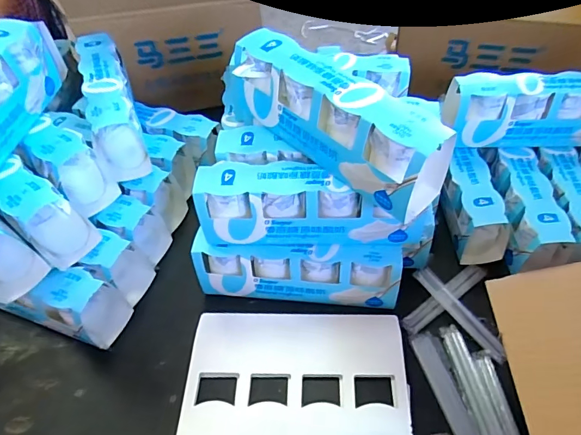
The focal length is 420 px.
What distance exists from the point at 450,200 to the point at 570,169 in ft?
0.564

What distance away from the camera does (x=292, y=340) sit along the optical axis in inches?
21.53

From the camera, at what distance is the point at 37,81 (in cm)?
56.2

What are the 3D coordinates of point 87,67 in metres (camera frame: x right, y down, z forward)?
(-0.304, -0.225, 0.648)

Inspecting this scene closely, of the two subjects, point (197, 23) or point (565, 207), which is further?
point (197, 23)

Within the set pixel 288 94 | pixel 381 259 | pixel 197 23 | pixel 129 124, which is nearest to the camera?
pixel 288 94

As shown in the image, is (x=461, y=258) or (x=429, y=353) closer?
(x=429, y=353)

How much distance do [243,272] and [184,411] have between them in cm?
18.0

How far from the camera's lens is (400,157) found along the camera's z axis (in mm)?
393

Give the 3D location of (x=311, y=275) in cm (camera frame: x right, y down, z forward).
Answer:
(2.8, 7.6, 54.9)

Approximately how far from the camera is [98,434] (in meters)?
0.510

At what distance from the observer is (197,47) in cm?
76.7

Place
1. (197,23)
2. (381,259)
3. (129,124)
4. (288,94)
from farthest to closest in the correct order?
(197,23)
(129,124)
(381,259)
(288,94)

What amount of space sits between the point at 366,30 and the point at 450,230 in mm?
2078

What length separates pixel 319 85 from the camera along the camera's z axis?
1.403ft

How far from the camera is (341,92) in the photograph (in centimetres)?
41.9

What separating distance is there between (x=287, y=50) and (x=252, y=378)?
39.5 cm

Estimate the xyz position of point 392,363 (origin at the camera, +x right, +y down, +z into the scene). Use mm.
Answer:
(129, 184, 522)

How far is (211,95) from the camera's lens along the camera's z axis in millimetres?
829

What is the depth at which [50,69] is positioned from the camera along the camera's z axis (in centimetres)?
59.8

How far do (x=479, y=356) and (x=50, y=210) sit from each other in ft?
1.789

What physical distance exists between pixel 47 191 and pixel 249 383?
13.01 inches

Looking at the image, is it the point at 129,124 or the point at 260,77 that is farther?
the point at 129,124
